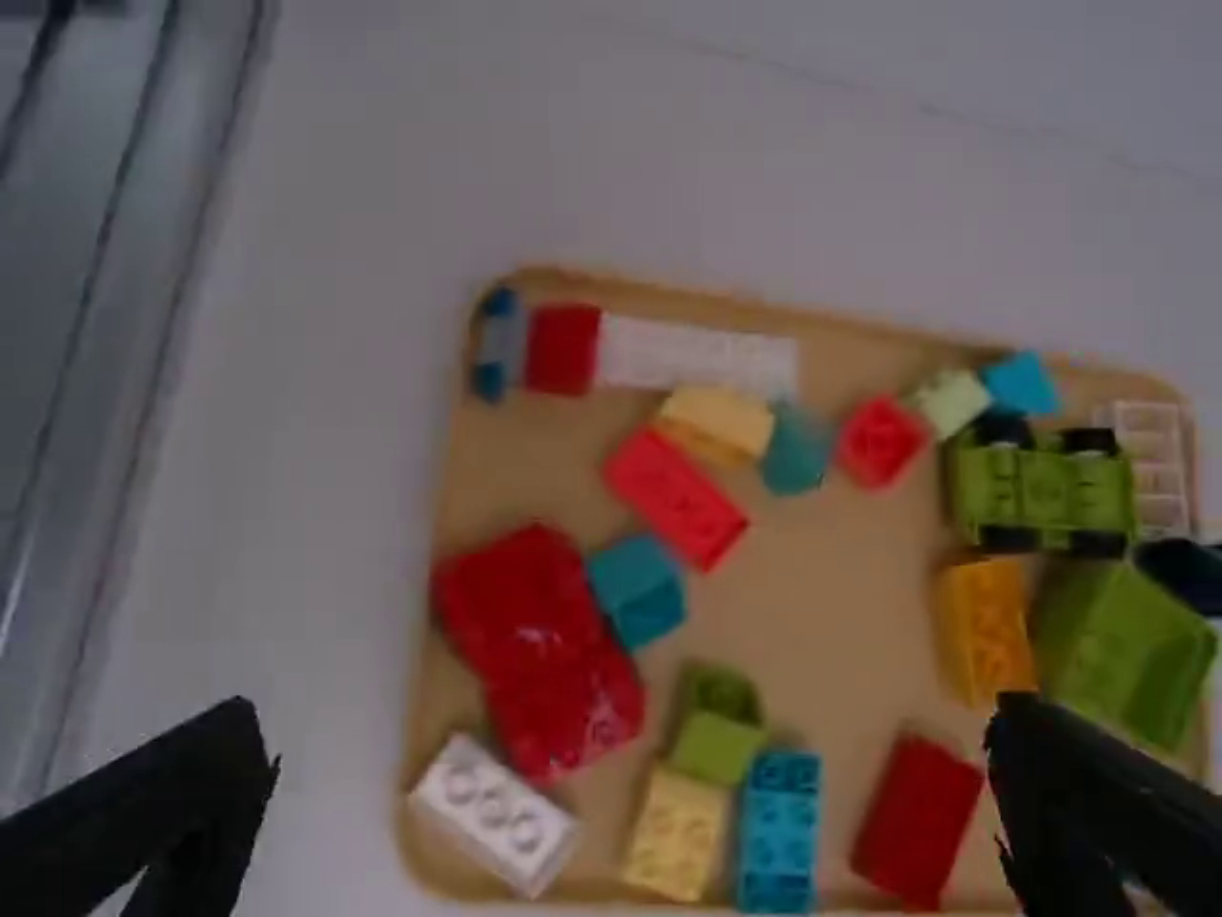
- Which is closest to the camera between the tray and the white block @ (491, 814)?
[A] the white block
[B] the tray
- [A] the white block
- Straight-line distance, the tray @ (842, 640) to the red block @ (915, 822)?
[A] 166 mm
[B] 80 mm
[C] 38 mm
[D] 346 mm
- [B] 80 mm
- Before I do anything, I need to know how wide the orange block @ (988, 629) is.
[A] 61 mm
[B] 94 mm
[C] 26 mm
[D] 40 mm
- [D] 40 mm
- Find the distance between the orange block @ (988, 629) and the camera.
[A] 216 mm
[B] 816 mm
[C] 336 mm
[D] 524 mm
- [C] 336 mm
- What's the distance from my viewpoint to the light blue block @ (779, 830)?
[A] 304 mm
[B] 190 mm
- [A] 304 mm
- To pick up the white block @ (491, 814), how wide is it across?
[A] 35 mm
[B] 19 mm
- [A] 35 mm
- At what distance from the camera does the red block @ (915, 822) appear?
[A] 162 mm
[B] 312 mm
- [B] 312 mm
